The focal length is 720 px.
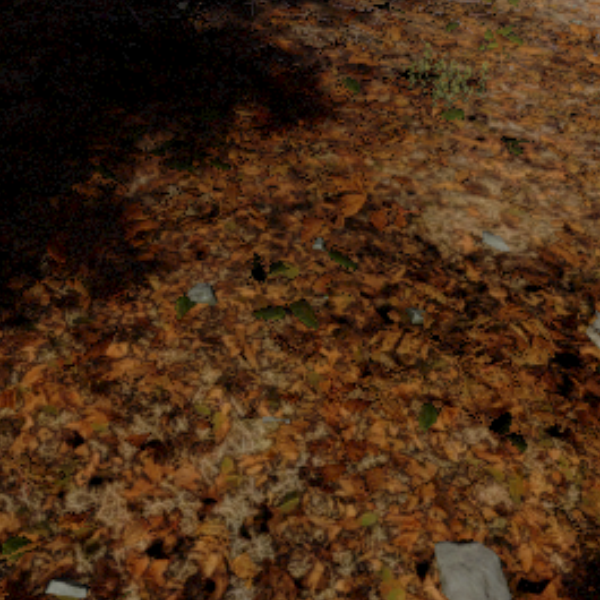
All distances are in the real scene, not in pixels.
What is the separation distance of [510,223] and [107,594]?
1423mm

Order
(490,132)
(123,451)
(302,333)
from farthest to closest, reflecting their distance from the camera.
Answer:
(490,132) → (302,333) → (123,451)

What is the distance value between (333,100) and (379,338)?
48.1 inches

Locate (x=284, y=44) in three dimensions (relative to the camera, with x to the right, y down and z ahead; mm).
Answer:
(-63, -1071, 2955)

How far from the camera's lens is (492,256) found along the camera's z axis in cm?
196

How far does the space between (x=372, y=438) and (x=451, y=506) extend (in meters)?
0.21

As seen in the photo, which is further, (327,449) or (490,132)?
(490,132)

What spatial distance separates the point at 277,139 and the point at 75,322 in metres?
0.98

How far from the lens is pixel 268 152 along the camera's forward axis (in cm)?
226

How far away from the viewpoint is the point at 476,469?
57.6 inches

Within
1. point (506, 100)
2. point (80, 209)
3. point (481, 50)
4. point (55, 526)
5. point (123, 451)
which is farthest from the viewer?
point (481, 50)

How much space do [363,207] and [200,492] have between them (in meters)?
1.01

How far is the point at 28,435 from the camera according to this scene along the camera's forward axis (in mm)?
1447

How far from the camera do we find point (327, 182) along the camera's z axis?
209 cm

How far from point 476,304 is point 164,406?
2.71ft

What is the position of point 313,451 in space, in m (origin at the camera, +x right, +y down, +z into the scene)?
(0.03, 0.30, 1.47)

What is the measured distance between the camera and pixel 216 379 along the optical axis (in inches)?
61.9

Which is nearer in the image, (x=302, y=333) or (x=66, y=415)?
(x=66, y=415)

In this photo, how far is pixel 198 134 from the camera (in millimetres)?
2232

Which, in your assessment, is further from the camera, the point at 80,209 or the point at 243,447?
the point at 80,209

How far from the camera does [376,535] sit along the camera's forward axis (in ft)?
4.47

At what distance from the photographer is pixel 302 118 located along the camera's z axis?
244 cm

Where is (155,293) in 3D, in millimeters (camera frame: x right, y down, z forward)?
(-343, -21, 1752)
